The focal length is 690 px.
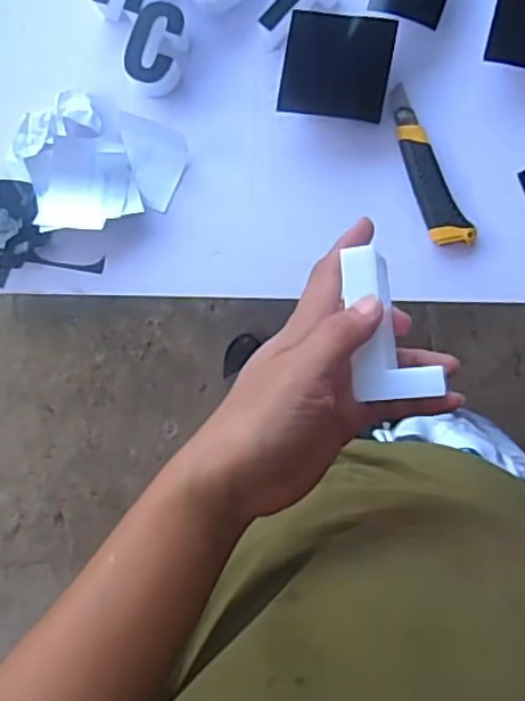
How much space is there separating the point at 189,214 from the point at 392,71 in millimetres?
251

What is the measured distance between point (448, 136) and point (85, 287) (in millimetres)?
400

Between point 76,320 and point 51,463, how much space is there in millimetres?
308

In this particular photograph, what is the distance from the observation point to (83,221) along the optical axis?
2.284 ft

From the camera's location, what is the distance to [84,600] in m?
0.352

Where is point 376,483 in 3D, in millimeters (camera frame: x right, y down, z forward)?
(83, 97, 519)

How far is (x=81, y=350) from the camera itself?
146.5cm

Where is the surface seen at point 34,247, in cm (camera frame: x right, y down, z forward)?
(-24.2, -10.9, 72.3)

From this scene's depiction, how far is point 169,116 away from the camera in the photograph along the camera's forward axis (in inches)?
28.33

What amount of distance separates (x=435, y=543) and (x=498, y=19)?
1.685ft

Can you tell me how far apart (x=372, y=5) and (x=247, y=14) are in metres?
0.128

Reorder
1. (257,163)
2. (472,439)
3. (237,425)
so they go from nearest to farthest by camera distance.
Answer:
1. (237,425)
2. (472,439)
3. (257,163)

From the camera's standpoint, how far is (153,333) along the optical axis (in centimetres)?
145.8

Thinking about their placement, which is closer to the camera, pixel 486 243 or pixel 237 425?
pixel 237 425

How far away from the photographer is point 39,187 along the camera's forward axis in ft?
2.359

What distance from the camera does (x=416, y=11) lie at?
26.47 inches

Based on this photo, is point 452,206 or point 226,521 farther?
point 452,206

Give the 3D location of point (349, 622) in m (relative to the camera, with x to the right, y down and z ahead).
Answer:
(0.039, 0.123, 0.322)

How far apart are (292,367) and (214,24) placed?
1.661ft

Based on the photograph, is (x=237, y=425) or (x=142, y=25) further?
(x=142, y=25)

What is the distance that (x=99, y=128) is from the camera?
2.336 ft

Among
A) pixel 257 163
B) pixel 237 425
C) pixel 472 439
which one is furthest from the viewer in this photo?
pixel 257 163

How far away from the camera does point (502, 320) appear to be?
138.9 centimetres
